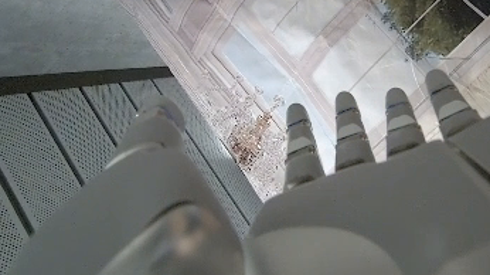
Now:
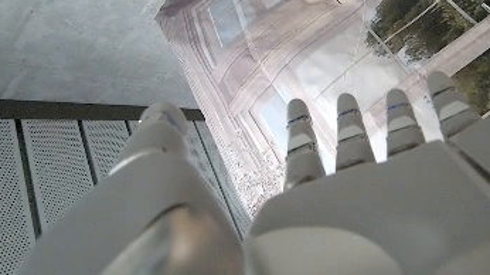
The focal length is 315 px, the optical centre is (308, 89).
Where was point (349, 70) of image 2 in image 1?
[300, 0]
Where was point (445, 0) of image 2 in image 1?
out of view
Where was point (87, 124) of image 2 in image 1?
[38, 96]
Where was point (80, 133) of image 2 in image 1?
[34, 107]
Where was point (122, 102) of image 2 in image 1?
[71, 69]
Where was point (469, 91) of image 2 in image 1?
[401, 5]
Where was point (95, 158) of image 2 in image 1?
[59, 131]
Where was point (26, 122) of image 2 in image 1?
out of view
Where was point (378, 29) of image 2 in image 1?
out of view
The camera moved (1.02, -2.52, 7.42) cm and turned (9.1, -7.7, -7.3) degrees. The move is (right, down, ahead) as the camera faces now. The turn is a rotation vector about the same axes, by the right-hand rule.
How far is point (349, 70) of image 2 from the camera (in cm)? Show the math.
In image 1: (300, 0)
Lens distortion: small, but non-square pixels can throw off triangulation
Depth by eye ≈ 57.0 cm
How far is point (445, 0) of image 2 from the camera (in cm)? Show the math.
In image 1: out of view, so can't triangulate
Depth by eye ≈ 54.4 cm
